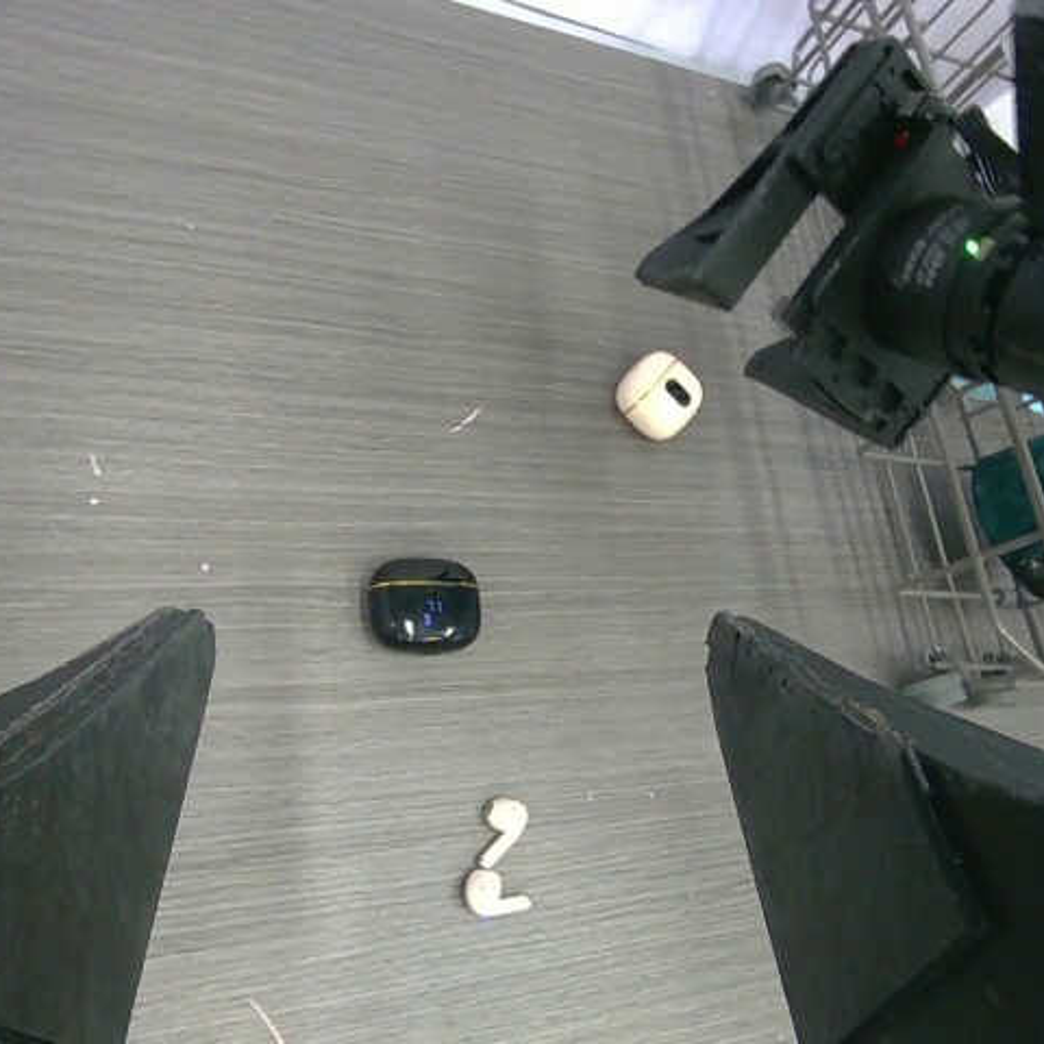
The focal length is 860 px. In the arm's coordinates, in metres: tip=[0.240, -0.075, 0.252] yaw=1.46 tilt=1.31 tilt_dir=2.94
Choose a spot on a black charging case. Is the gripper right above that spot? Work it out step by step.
Black charging case: pixel (425, 599)
Spot straight below the gripper: (263, 790)
Gap right in the image ≈ 0.061 m
Gap up in the image ≈ 0.083 m
Image right, in the arm's axes = (cos(yaw), sin(yaw)) = (cos(1.46), sin(1.46)) = (0.111, 0.994)
Image up, in the arm's axes = (-sin(yaw), cos(yaw)) = (-0.994, 0.111)
Move = gap right * image right + gap up * image up = 0.061 * (0.111, 0.994) + 0.083 * (-0.994, 0.111) = (-0.076, 0.070) m
New position = tip + move = (0.240, -0.075) + (-0.076, 0.070) = (0.164, -0.005) m
Length of the move = sqrt((-0.076)^2 + 0.070^2) = 0.103 m
Lined up (within 0.02 m)? 0.103 >= 0.02, so no
